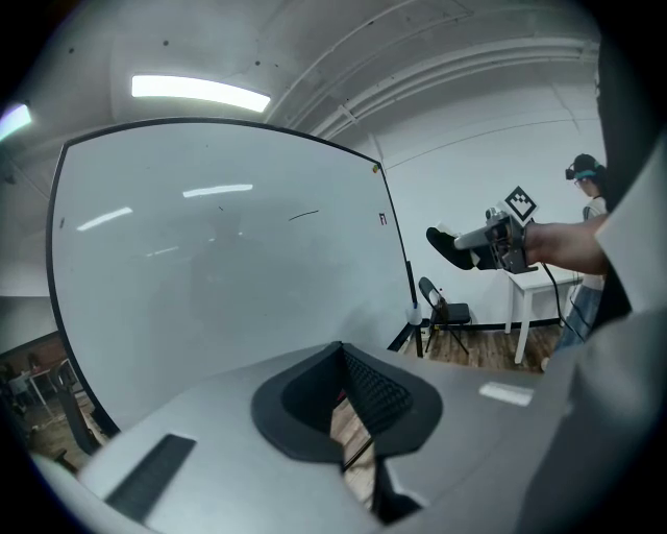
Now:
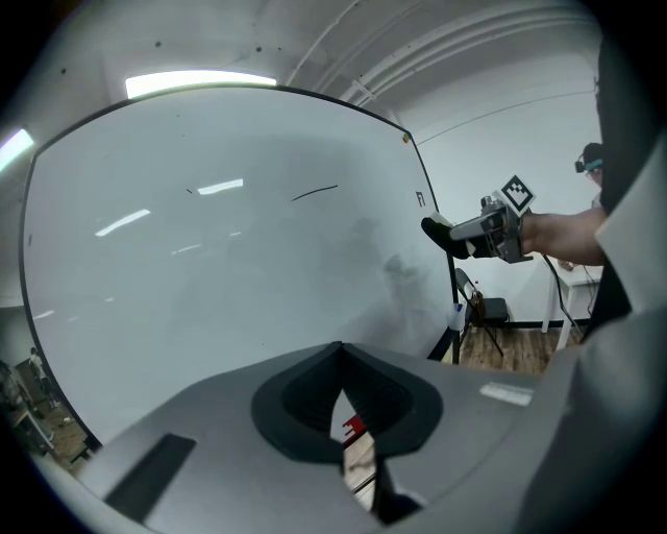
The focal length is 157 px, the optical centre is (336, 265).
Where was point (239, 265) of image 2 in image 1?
[253, 260]
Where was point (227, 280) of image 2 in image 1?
[245, 268]
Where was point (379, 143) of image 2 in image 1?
[352, 175]
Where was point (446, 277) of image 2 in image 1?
[406, 286]
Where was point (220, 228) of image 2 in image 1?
[242, 235]
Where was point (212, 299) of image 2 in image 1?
[234, 281]
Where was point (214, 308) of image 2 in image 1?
[235, 286]
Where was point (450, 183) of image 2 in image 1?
[419, 202]
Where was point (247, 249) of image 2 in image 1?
[259, 250]
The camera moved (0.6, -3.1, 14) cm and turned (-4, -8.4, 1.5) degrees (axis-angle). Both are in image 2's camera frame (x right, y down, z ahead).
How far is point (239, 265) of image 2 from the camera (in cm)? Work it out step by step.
Same point in image 1: (253, 260)
Lens distortion: too large to triangulate
Depth by eye ~ 20.6 cm
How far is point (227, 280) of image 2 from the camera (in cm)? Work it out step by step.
Same point in image 1: (245, 268)
Lens distortion: too large to triangulate
Depth by eye ~ 19.7 cm
